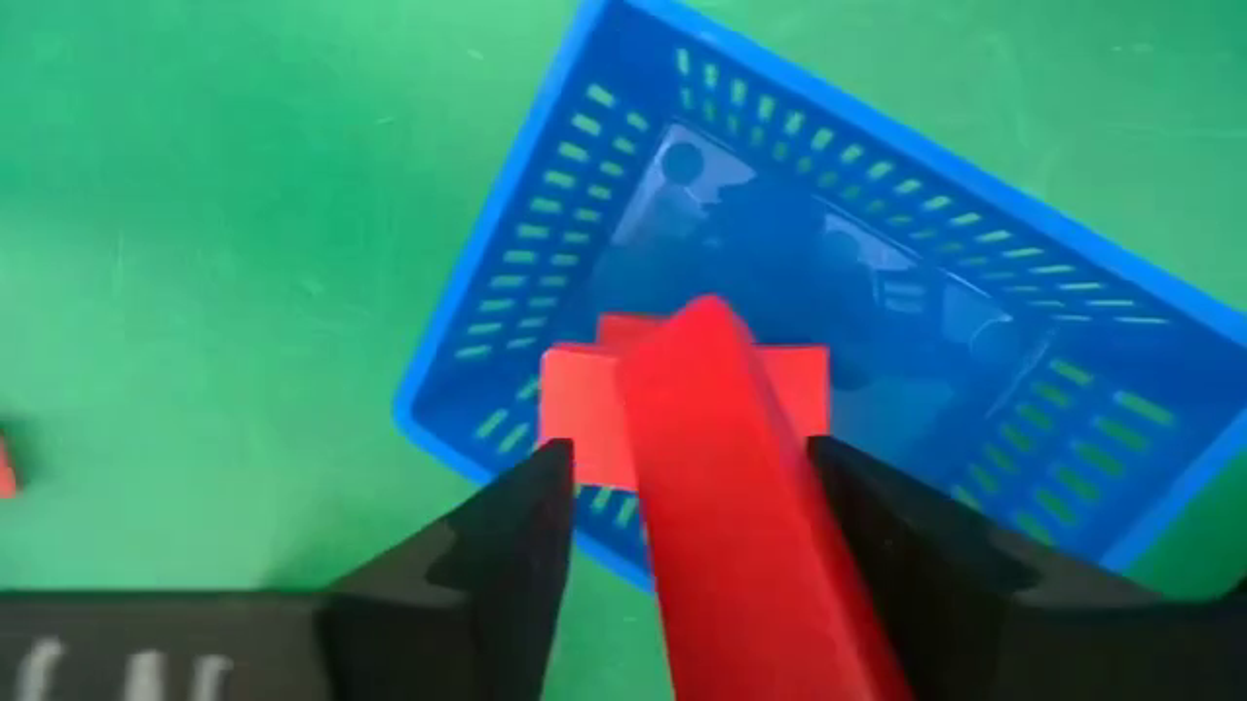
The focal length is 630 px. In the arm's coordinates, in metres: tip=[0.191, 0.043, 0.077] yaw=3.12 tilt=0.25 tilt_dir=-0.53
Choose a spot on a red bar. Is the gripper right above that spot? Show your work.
Red bar: pixel (731, 526)
Going straight down, the gripper lands at: (687, 461)
Offset right in the image ≈ 0.010 m
Offset up in the image ≈ 0.003 m
Image right, in the arm's axes = (cos(yaw), sin(yaw)) = (cos(3.12), sin(3.12)) = (-1.000, 0.022)
Image up, in the arm's axes = (-sin(yaw), cos(yaw)) = (-0.022, -1.000)
Move = offset right × image right + offset up × image up = 0.010 × (-1.000, 0.022) + 0.003 × (-0.022, -1.000) = (-0.010, -0.003) m
Target = tip + move = (0.191, 0.043) + (-0.010, -0.003) = (0.181, 0.040) m
Distance to move = √((-0.010)² + (-0.003)²) = 0.010 m
Lined up (within 0.02 m)? 0.010 < 0.02, so yes
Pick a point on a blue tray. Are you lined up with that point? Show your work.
Blue tray: pixel (1092, 390)
Going straight down, the gripper lands at: (687, 461)
Offset right in the image ≈ 0.090 m
Offset up in the image ≈ 0.001 m
Image right, in the arm's axes = (cos(yaw), sin(yaw)) = (cos(3.12), sin(3.12)) = (-1.000, 0.022)
Image up, in the arm's axes = (-sin(yaw), cos(yaw)) = (-0.022, -1.000)
Move = offset right × image right + offset up × image up = 0.090 × (-1.000, 0.022) + 0.001 × (-0.022, -1.000) = (-0.090, 0.001) m
Target = tip + move = (0.191, 0.043) + (-0.090, 0.001) = (0.101, 0.044) m
Distance to move = √((-0.090)² + 0.001²) = 0.090 m
Lined up (within 0.02 m)? 0.090 ≥ 0.02, so no
